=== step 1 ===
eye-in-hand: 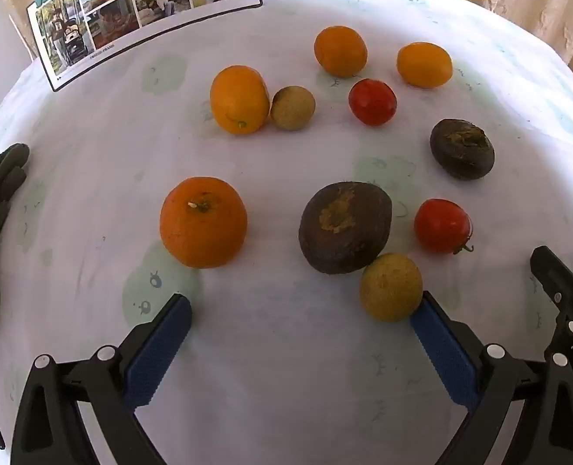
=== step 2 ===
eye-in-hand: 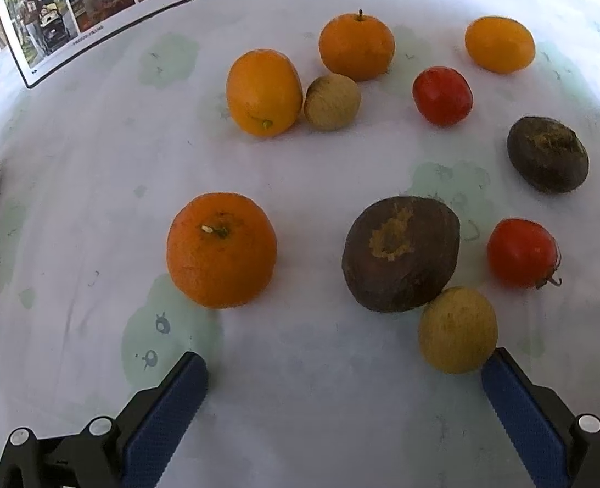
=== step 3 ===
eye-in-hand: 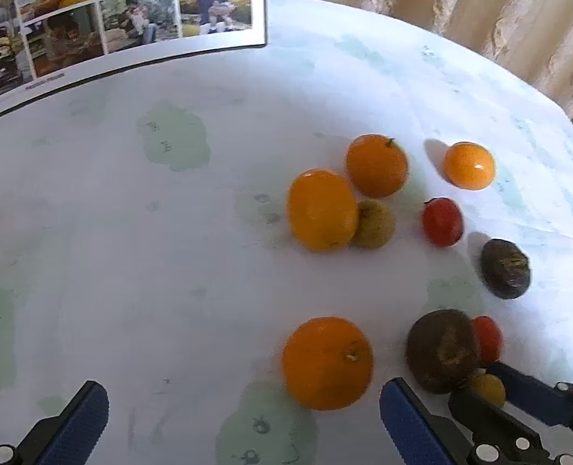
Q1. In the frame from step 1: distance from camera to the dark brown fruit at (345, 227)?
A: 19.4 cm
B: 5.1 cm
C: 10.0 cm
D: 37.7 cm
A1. C

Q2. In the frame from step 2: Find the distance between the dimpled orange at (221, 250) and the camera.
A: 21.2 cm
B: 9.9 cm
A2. B

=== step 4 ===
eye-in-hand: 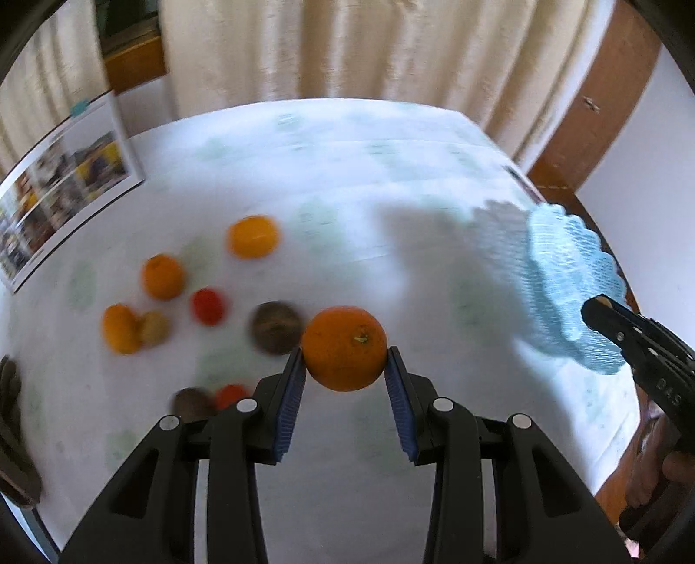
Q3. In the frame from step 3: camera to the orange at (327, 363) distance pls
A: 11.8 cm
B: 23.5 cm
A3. A

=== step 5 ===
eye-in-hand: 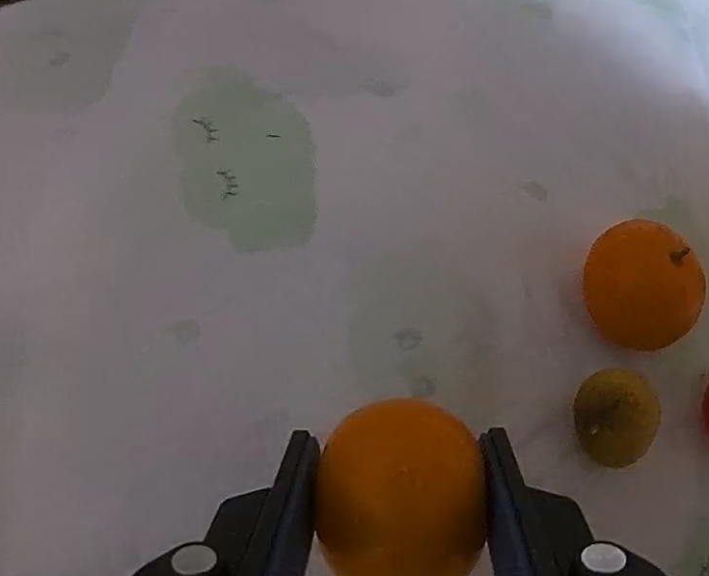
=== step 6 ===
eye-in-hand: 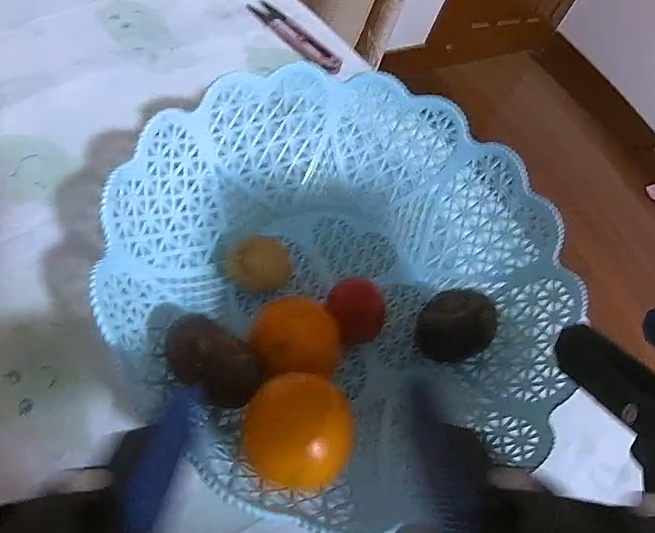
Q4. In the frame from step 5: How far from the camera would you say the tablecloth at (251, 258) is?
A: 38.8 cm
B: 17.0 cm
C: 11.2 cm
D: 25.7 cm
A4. B

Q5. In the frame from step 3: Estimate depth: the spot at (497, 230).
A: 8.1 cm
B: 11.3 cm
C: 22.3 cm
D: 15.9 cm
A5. C

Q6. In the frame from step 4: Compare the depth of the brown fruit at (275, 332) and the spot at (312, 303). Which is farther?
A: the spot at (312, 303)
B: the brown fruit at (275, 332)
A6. A

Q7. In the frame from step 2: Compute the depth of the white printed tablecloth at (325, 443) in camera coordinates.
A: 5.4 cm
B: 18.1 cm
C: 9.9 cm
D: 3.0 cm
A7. C

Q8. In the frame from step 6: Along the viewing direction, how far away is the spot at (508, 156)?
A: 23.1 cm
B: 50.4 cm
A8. A

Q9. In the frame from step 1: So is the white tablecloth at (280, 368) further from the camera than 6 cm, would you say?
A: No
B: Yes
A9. B

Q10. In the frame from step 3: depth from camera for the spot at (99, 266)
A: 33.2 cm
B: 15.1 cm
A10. B

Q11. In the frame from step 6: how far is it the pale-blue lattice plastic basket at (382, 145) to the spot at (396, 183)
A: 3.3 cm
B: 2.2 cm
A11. B

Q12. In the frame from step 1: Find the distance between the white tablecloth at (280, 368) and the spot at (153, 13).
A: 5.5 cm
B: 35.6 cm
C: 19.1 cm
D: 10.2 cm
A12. B

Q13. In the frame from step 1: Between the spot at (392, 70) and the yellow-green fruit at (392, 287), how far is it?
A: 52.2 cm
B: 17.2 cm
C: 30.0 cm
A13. B

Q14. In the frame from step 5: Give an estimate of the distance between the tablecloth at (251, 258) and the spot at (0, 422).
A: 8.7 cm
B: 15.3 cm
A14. A

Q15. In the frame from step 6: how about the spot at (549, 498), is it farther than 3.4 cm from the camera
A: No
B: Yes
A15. B

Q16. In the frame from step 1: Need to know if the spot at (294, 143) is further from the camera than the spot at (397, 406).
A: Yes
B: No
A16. A

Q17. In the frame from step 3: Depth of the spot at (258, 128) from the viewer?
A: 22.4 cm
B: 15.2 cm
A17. A

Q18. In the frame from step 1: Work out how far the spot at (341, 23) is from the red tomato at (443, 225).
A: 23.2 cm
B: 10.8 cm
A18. A

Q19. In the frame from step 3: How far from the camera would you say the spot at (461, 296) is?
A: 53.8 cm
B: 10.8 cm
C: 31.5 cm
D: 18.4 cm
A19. D

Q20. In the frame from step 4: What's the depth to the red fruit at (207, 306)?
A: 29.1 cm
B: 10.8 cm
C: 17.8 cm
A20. C

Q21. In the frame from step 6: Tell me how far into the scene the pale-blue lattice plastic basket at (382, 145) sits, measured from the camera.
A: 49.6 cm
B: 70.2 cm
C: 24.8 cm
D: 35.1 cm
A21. C

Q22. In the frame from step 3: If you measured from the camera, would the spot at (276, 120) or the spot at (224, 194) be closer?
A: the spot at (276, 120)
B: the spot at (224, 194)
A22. B

